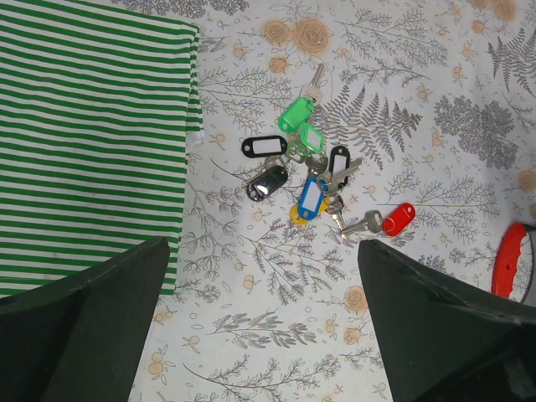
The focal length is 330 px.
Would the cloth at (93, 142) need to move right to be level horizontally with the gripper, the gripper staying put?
Yes
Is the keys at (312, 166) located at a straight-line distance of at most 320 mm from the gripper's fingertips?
Yes
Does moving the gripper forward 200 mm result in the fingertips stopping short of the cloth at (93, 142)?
No
